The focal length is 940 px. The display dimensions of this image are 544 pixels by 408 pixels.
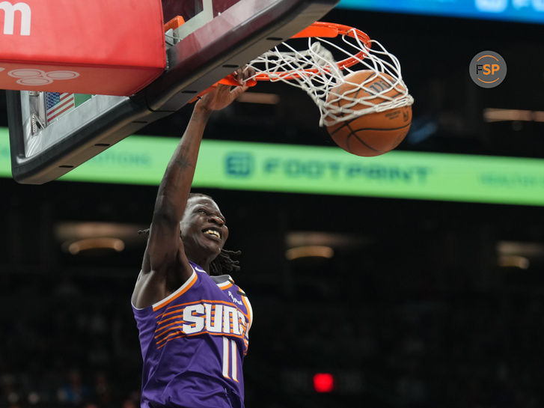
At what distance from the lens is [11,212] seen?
19.2 metres

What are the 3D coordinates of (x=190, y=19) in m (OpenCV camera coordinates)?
(-0.29, -0.66, 3.39)

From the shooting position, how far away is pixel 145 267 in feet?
13.4

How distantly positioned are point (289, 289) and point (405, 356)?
4346 millimetres

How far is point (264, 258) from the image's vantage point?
19.5 metres

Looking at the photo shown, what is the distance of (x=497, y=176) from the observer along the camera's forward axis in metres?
14.8

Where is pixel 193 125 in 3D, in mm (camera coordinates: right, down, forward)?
(-329, -329, 3944)

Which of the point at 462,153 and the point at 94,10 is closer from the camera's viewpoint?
the point at 94,10

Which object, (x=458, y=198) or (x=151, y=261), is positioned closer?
(x=151, y=261)

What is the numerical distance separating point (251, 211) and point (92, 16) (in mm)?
15305

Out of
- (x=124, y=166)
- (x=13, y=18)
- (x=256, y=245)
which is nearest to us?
(x=13, y=18)

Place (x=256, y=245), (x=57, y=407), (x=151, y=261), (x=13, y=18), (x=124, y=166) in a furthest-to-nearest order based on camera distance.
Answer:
(x=256, y=245), (x=124, y=166), (x=57, y=407), (x=151, y=261), (x=13, y=18)

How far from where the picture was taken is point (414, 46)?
15.8m

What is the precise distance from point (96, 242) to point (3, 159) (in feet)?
26.4

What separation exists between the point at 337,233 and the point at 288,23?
19254mm

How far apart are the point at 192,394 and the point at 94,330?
1058 cm

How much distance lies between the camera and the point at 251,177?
45.2 feet

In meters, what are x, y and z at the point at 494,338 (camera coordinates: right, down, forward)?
(3.83, 2.32, 16.20)

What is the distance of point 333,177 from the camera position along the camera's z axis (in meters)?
14.1

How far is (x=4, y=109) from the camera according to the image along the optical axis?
14883 mm

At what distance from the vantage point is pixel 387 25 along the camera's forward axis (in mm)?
12638

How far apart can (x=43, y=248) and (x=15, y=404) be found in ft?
28.6

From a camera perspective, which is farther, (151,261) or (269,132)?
(269,132)
